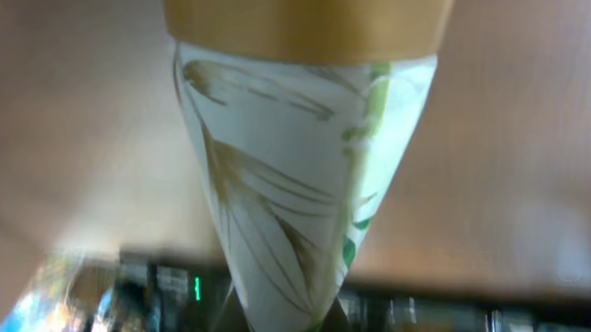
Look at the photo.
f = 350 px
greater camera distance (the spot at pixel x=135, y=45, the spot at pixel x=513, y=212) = The spot at pixel x=513, y=212.
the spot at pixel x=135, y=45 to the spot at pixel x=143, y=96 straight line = 4.3 cm.
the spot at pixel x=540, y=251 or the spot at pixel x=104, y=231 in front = The spot at pixel x=540, y=251.
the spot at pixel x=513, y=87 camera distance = 15.5 cm.
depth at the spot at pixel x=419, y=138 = 19.3 cm.
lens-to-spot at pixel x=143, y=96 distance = 22.4 cm.
